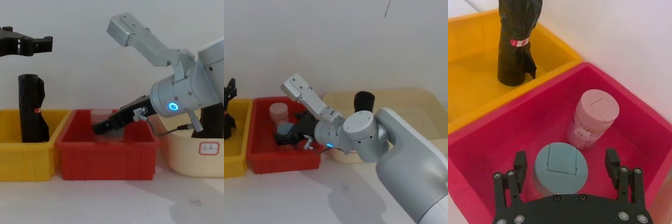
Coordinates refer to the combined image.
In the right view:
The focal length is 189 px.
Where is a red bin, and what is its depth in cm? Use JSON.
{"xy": [496, 143], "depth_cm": 23.5}
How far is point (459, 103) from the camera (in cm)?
27.5
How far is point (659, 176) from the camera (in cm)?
20.0
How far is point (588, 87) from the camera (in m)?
0.303
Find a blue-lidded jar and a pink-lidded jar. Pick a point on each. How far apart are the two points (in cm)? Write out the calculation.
Blue-lidded jar: pixel (562, 167), depth ≈ 16.6 cm
Pink-lidded jar: pixel (593, 119), depth ≈ 21.4 cm
Gap across the image ≈ 5.5 cm
Depth gap = 21.4 - 16.6 = 4.8 cm
Straight-line distance = sqrt(gap across the image^2 + depth gap^2) = sqrt(5.5^2 + 4.8^2) = 7.3 cm
